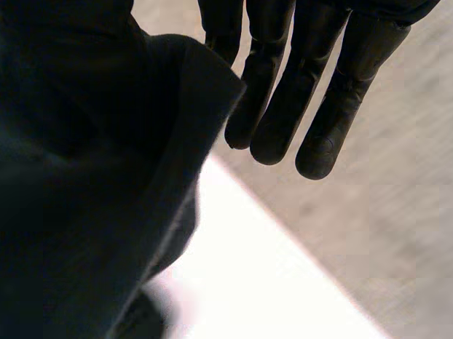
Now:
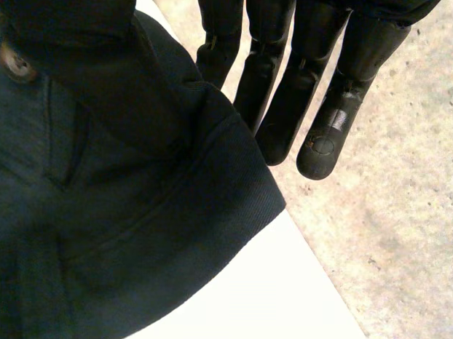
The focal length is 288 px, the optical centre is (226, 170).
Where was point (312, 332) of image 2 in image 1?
out of view
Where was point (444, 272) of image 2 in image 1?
out of view
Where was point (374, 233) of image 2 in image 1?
[394, 240]
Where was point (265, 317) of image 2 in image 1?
out of view
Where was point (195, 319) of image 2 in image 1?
out of view
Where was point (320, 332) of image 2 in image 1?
out of view
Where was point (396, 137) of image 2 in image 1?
[392, 135]
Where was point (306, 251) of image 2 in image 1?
[325, 276]
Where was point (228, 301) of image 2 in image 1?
out of view
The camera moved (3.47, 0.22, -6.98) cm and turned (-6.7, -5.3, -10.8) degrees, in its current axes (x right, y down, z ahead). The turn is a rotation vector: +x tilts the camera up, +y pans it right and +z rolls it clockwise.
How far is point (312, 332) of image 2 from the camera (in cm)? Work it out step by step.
Same point in image 1: out of view, so can't triangulate
Depth ≈ 50.1 cm
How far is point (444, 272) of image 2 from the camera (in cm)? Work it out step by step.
Same point in image 1: out of view, so can't triangulate
Depth ≈ 53.8 cm
